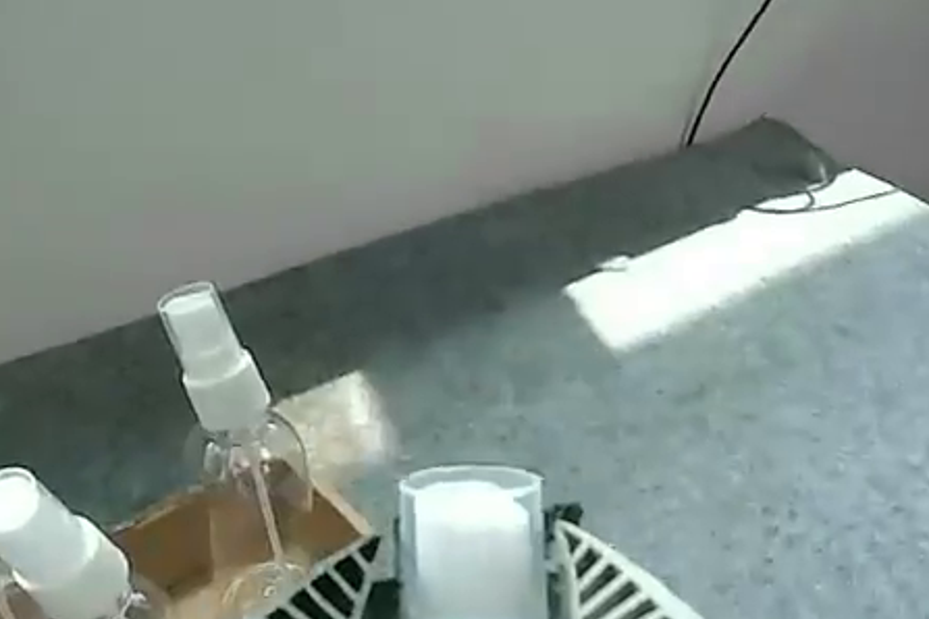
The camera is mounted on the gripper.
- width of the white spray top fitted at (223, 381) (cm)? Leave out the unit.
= 1.7
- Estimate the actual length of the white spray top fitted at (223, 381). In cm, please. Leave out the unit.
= 4.5
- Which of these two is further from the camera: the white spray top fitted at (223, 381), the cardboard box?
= cardboard box
